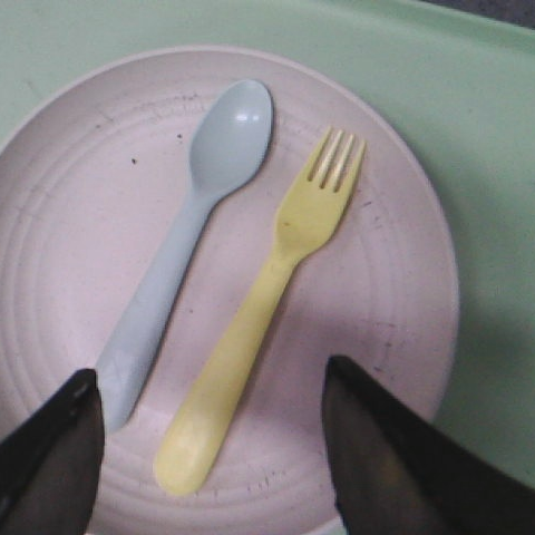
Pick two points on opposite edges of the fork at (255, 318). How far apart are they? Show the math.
True size ≈ 15.8 cm
Edges: (166, 489), (352, 134)
Size in the image = √((352 - 166)² + (489 - 134)²) = 401 px
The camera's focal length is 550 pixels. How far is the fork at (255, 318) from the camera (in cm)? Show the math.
Depth = focal length × true size / size in the image = 550 × 15.8 / 401 = 21.7 cm
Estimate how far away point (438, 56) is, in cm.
24.0
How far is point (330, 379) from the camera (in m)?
0.106
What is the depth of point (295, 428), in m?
0.216
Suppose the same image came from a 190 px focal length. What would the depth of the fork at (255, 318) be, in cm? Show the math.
Depth = focal length × true size / size in the image = 190 × 15.8 / 401 = 7.5 cm
